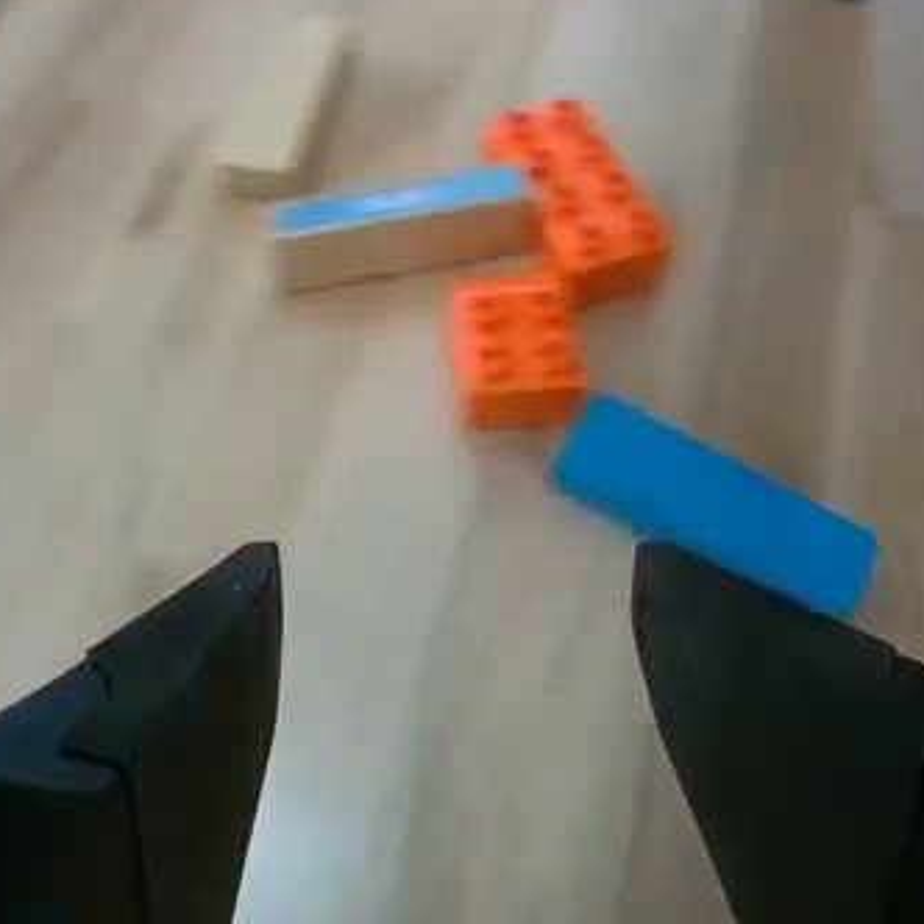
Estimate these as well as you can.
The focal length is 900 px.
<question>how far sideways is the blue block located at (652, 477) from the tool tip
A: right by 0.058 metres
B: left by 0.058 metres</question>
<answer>A</answer>
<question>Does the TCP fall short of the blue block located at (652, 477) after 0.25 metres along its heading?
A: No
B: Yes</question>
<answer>A</answer>
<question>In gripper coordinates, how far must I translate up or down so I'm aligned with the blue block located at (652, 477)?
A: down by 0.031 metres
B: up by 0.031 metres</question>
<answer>A</answer>
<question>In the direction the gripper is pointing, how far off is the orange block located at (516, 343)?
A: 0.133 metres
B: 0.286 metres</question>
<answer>A</answer>
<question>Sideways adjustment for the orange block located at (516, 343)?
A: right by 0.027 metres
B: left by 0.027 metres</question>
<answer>A</answer>
